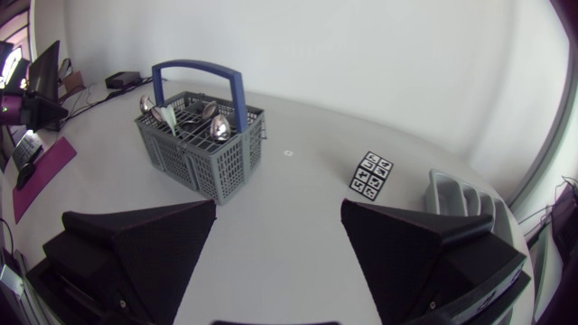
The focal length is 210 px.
how much deeper in the frame is the spot at pixel (104, 138) than the spot at pixel (191, 216)
Give it in millimetres. Reply in plain English. -> The spot at pixel (104, 138) sits 385 millimeters further back.
Is the spot at pixel (257, 309) or is the spot at pixel (185, 111) the farther one from the camera? Reply in plain English. -> The spot at pixel (185, 111) is further away.
What is the true 3D distance from the spot at pixel (257, 309) to the spot at pixel (122, 144), in millimetres? Reply in plain English. -> The distance is about 520 millimeters.
For the log: distance between the spot at pixel (191, 216) and the spot at pixel (298, 196), in millimetres? Reply in plain English. -> Estimated: 307 millimeters.
Is distance camera to the spot at pixel (298, 196) smaller than 670 millimeters? -> yep
Looking at this photo, what's the depth of the spot at pixel (316, 259), in millimetres? Reply in plain English. -> Somewhere near 273 millimeters.
Depth to the spot at pixel (122, 144), please. Give it in millimetres. Reply in plain English. -> The depth is 443 millimeters.
